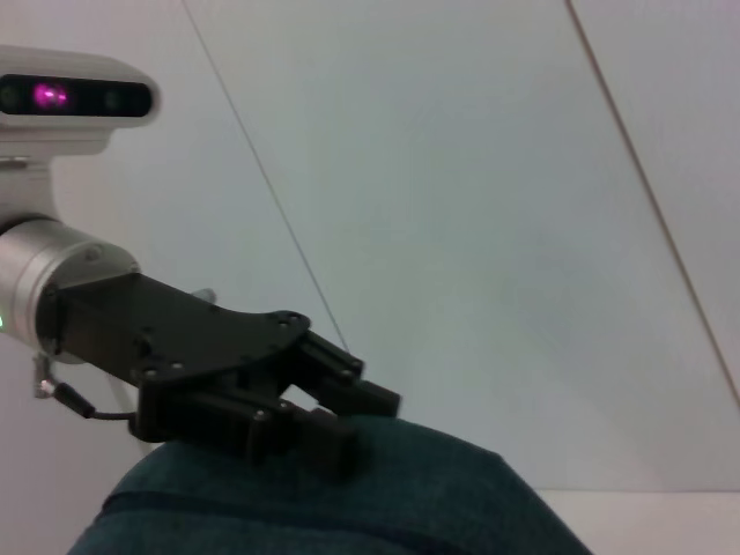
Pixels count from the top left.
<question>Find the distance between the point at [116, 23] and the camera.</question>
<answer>~0.757m</answer>
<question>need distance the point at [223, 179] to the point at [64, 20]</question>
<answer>~0.312m</answer>
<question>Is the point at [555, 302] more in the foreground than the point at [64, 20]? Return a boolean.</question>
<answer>true</answer>
